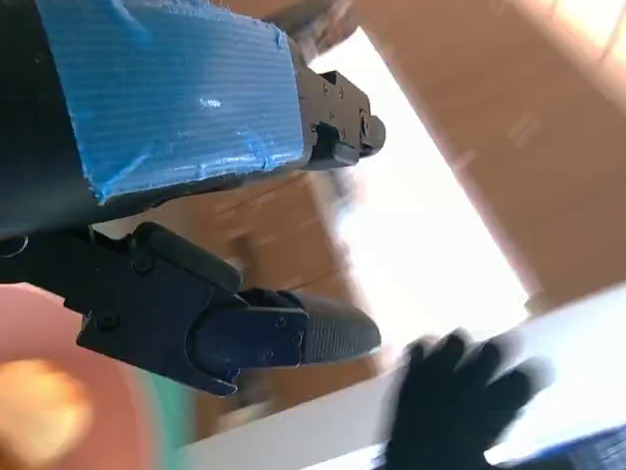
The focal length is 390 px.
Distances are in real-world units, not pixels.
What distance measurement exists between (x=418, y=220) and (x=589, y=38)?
1398 mm

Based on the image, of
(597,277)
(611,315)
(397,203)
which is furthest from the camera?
(397,203)

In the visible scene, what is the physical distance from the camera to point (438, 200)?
2027 millimetres

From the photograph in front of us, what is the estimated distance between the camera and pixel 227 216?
2.35 meters

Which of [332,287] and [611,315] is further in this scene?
[332,287]

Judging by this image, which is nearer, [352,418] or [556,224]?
[352,418]

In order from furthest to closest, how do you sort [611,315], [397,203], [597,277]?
[397,203] → [597,277] → [611,315]

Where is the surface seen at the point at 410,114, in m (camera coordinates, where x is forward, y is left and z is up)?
(2.298, -0.574, 0.709)

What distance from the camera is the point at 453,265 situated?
6.138 ft

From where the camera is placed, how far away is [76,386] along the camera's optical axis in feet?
0.93

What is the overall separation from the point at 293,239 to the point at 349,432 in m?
1.35

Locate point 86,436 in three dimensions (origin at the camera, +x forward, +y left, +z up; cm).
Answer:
(28.8, 17.0, -15.1)

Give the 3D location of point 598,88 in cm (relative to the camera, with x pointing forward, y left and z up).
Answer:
(187.5, -137.2, 70.5)

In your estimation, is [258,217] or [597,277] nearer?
[597,277]

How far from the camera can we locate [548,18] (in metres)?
2.28

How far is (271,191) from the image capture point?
2.37 m

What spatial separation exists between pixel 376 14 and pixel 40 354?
293.6 cm

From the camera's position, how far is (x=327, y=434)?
908 millimetres

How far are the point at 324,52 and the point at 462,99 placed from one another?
995 mm

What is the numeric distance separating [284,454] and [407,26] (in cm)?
253.8

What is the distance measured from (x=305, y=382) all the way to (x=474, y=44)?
6.817 ft

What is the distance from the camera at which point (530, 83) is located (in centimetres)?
201.3

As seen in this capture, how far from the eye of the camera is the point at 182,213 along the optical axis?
2434 millimetres
